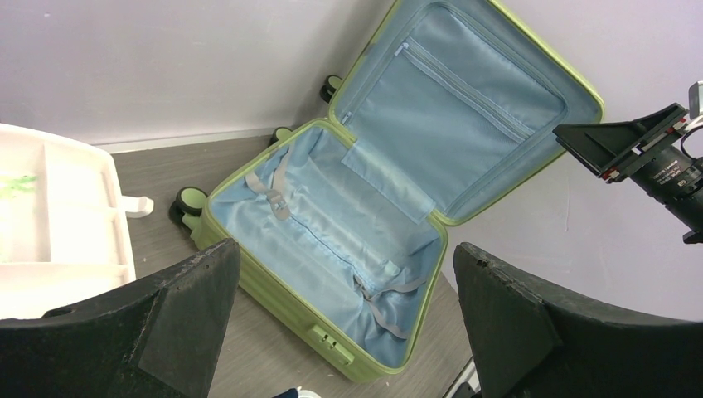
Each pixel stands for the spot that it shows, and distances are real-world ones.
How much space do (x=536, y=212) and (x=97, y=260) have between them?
799 mm

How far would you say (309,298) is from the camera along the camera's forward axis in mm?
669

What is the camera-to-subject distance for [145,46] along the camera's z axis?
0.539 meters

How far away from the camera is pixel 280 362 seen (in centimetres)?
58.6

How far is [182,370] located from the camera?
0.097 metres

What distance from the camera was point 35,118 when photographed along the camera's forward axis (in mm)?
528

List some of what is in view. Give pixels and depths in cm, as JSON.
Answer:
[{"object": "suitcase", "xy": [348, 249], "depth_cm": 78.8}]

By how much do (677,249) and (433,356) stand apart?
510 mm

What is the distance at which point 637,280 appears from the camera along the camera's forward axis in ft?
2.345

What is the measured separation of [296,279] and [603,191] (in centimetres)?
62.9

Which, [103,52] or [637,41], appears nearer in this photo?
[103,52]

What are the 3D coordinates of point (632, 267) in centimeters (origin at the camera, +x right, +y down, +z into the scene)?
(56.6, 13.3, 71.3)

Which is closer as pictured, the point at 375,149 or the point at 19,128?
the point at 19,128

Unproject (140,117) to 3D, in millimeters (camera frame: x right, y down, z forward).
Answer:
(-381, -152, 643)

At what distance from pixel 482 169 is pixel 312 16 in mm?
461

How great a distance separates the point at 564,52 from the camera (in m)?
0.683

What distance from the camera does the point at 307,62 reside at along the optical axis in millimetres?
787

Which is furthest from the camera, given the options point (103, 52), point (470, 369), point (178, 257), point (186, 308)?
point (470, 369)
